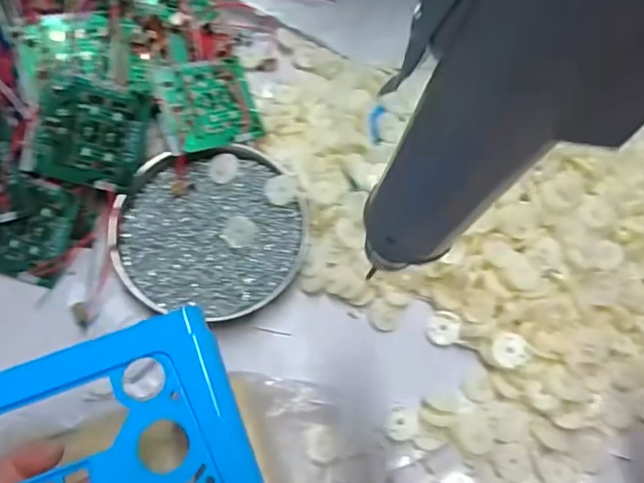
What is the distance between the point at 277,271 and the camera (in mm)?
385

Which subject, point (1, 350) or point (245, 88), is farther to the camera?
point (245, 88)

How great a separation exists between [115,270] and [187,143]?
0.105 m

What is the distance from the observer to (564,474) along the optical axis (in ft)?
1.138

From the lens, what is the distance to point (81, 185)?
38.4 centimetres

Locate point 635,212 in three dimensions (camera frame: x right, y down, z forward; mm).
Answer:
(224, -20, 406)

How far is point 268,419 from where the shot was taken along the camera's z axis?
0.337 meters

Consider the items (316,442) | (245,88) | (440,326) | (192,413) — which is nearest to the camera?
(192,413)

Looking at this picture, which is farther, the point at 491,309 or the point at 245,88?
the point at 245,88

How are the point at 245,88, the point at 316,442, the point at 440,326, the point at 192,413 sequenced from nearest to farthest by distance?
the point at 192,413
the point at 316,442
the point at 440,326
the point at 245,88

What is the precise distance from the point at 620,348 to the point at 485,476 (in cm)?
12.8

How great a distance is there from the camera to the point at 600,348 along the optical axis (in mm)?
368

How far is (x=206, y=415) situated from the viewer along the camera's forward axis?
269 mm

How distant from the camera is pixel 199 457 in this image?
0.261 meters

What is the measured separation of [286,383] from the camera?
0.354 metres

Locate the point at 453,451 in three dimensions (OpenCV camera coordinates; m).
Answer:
(0.083, 0.135, 0.350)

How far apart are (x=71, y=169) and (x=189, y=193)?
0.084m

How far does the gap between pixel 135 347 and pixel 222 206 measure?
15.6 cm

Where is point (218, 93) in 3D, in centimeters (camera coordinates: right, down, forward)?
(-8.1, -11.4, 42.1)

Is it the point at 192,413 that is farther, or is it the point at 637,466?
the point at 637,466

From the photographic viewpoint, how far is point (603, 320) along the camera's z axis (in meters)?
0.381

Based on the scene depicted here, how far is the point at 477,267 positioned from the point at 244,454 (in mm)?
201

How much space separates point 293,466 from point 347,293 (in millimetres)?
120
